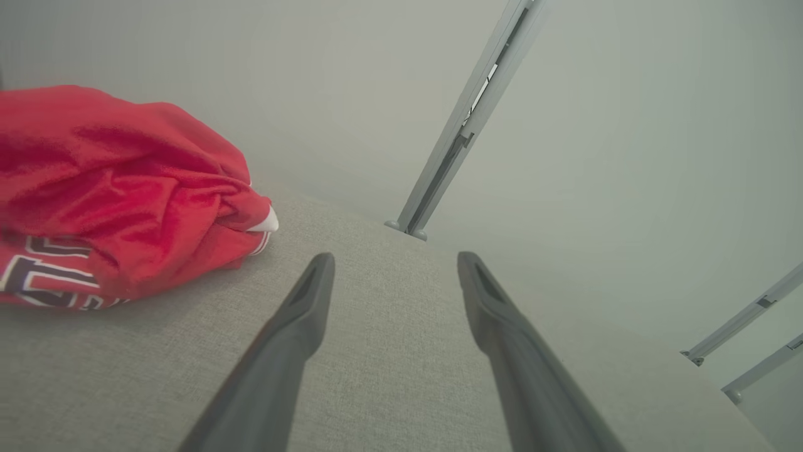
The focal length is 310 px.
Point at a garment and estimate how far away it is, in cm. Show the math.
Location: (135, 212)
Endpoints: (138, 104), (138, 297)
Size in pixels = 297 - 104 = 193 px
Physical size ≈ 11.4 cm
Depth = focal length × physical size / size in pixels = 310 × 11.4 / 193 = 18.3 cm
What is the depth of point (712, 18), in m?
0.54
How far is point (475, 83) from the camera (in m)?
0.61
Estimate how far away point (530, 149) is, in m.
0.67
